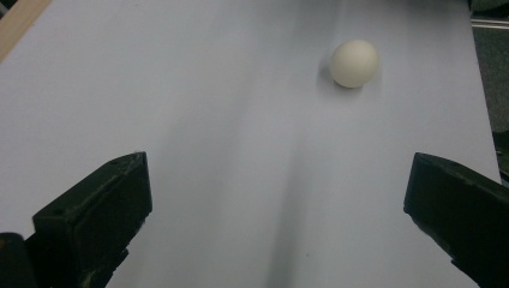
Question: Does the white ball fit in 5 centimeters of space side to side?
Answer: Yes

